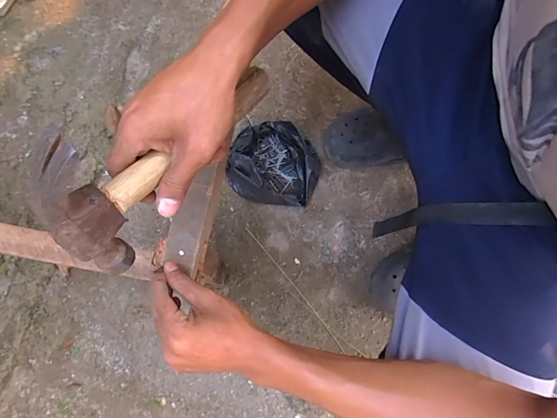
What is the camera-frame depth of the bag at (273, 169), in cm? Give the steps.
Opposite edges: (226, 165), (321, 165)
True size across the view: about 18.8 cm
Apparent size = 321 - 226 = 95 px
Focal length: about 360 px
Depth = focal length * true size / apparent size = 360 * 18.8 / 95 = 71.2 cm
